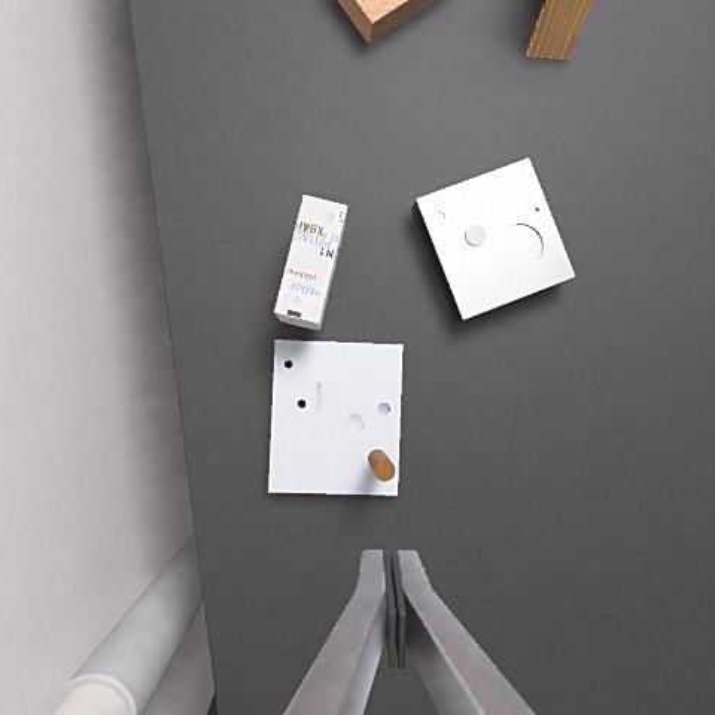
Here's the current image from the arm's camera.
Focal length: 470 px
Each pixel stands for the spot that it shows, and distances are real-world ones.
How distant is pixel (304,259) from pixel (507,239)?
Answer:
22.8 centimetres.
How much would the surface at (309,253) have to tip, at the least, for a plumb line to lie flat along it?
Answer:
90°.
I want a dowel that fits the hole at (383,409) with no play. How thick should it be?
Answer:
1.4 centimetres.
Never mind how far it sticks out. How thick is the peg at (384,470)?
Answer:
2.1 centimetres.
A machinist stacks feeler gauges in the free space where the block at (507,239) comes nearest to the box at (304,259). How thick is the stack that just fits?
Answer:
8.0 centimetres.
